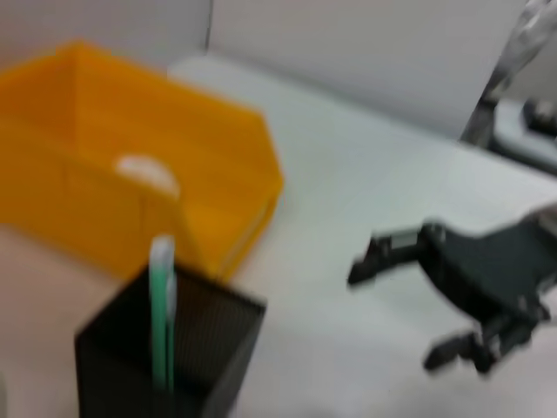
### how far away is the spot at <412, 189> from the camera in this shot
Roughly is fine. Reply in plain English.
I'd estimate 613 mm.

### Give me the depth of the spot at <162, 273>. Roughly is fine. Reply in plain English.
It's roughly 284 mm from the lens.

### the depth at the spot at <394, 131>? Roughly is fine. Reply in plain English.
Somewhere near 718 mm.

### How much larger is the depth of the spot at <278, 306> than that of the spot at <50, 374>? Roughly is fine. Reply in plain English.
Around 87 mm, I think.

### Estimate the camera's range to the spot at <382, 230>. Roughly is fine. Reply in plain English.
Estimated at 541 mm.

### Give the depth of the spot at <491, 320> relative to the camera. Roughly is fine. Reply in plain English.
Approximately 292 mm.

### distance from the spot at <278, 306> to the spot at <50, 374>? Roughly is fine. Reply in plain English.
Straight line: 174 mm.

